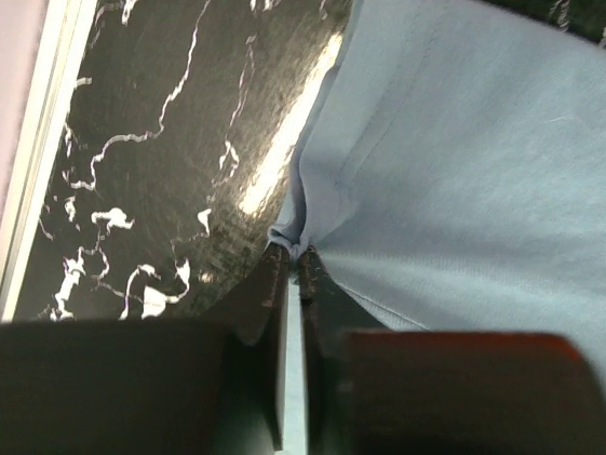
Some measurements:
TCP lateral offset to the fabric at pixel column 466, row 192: Right 2.4 in
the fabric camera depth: 5.8 in
